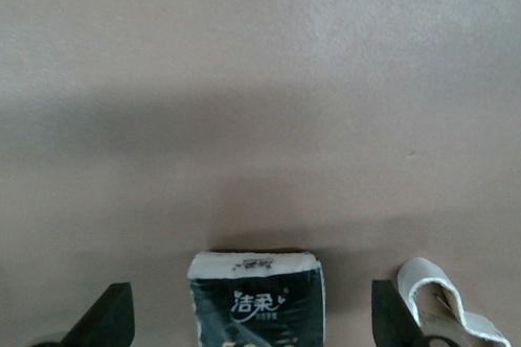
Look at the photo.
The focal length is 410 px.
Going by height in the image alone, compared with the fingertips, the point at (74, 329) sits lower.
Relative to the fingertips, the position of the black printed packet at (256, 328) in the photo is lower.
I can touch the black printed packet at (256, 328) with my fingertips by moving 0.2 cm right, 1.2 cm down and 1.0 cm back.
